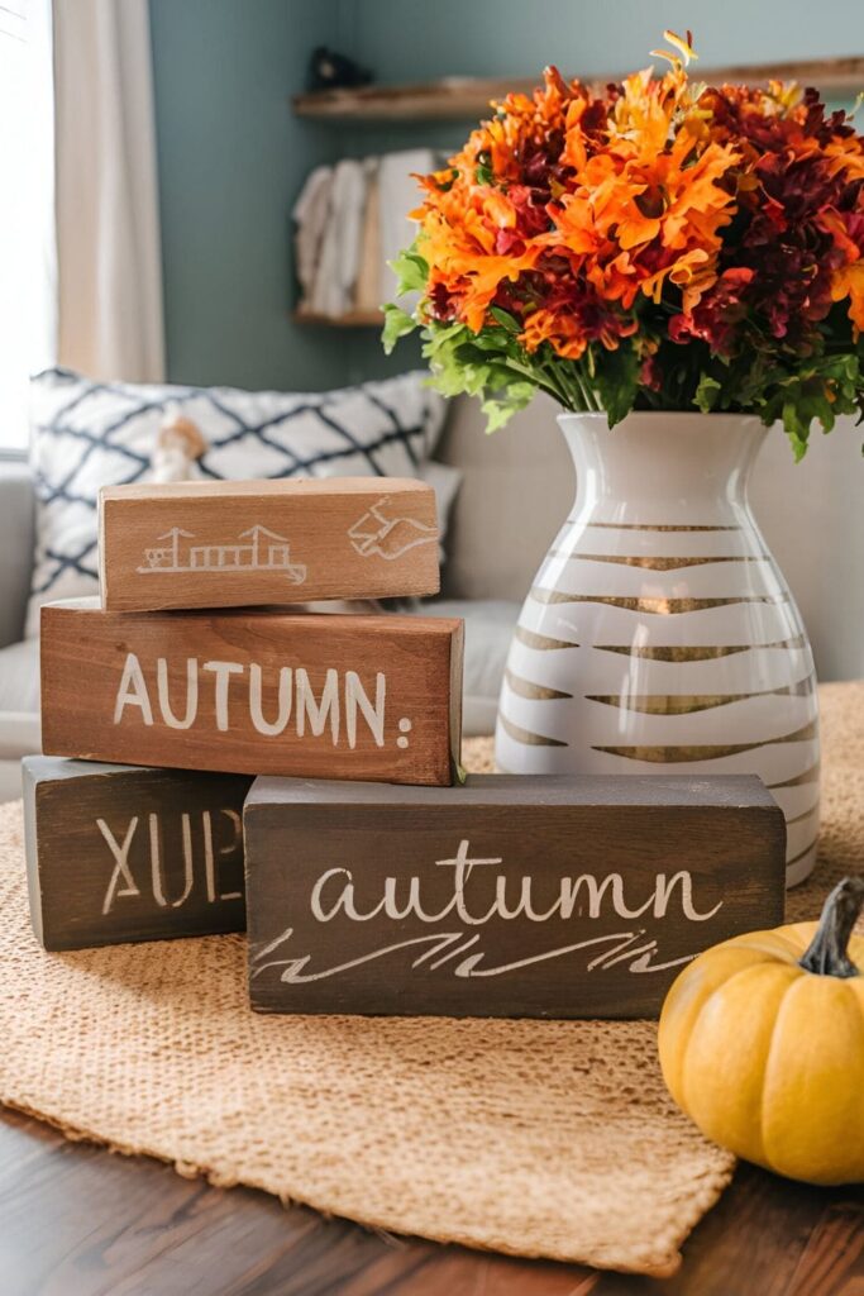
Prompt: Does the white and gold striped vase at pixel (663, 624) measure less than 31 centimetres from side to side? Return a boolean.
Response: true

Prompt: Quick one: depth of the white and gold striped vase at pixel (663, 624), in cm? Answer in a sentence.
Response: Along the camera's viewing axis, the white and gold striped vase at pixel (663, 624) is 88.5 centimetres out.

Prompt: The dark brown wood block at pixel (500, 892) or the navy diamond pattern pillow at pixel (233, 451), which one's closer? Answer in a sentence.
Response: Comparing the navy diamond pattern pillow at pixel (233, 451) and the dark brown wood block at pixel (500, 892), the smaller distance from the camera belongs to the dark brown wood block.

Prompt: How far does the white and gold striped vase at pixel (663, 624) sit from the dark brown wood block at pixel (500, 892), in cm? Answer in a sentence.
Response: The estimated distance from the white and gold striped vase at pixel (663, 624) to the dark brown wood block at pixel (500, 892) is 17.5 centimetres.

